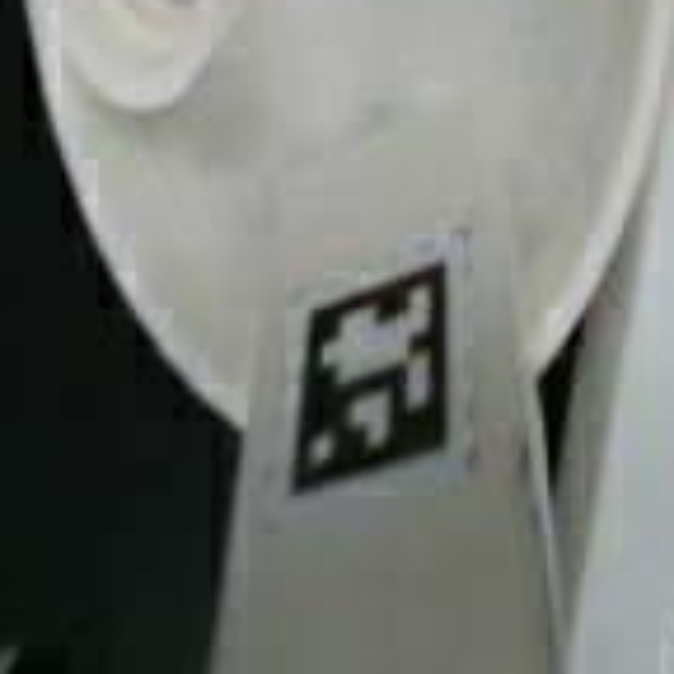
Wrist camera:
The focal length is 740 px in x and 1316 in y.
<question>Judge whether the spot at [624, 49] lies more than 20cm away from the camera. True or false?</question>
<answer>False</answer>
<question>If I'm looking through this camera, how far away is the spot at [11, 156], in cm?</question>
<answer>Approx. 17.1cm</answer>
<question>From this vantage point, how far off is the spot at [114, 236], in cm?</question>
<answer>Approx. 13.4cm</answer>
